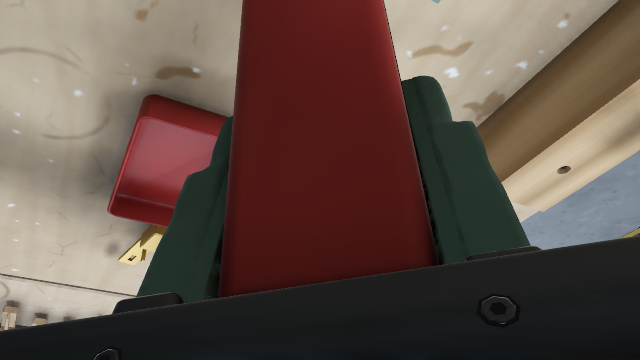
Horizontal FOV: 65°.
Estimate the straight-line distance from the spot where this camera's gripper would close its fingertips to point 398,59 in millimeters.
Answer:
270

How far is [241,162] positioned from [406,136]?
0.036 meters

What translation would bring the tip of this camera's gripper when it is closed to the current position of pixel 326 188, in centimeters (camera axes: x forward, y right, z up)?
(-5.3, -0.3, -1.9)

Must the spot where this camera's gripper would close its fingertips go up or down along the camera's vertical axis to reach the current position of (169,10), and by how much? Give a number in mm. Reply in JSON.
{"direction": "up", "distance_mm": 105}

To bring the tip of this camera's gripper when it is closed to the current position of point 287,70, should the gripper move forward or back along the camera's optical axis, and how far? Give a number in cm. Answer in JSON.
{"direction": "back", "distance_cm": 2.9}

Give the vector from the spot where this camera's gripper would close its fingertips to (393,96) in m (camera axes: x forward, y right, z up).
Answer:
(-0.040, 0.012, 0.002)

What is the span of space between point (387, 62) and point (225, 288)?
2.52 inches

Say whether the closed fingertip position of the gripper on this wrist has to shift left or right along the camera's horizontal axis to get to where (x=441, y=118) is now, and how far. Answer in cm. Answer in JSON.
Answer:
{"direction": "right", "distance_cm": 2.5}

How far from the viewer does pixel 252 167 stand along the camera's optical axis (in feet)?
0.350

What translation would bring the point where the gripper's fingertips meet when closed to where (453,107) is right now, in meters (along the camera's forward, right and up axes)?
(0.297, 0.116, 0.048)

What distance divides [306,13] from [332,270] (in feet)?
0.254

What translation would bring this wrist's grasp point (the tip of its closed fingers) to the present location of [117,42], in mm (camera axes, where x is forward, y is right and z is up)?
(227, -157, 87)

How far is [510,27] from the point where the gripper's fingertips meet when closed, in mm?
289

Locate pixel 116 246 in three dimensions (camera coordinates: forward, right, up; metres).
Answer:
(0.617, -0.251, -0.082)

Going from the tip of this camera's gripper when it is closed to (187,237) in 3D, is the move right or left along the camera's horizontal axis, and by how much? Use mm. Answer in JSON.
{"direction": "left", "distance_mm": 32}

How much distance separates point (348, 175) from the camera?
3.92 inches

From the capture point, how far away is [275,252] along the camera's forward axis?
3.66 inches

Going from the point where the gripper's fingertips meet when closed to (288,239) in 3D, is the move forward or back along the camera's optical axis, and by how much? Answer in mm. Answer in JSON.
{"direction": "back", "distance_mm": 58}

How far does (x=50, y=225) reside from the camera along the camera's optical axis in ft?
1.881

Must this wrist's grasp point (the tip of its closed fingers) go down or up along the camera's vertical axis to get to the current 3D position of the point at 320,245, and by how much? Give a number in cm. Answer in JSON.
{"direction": "down", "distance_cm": 2.9}
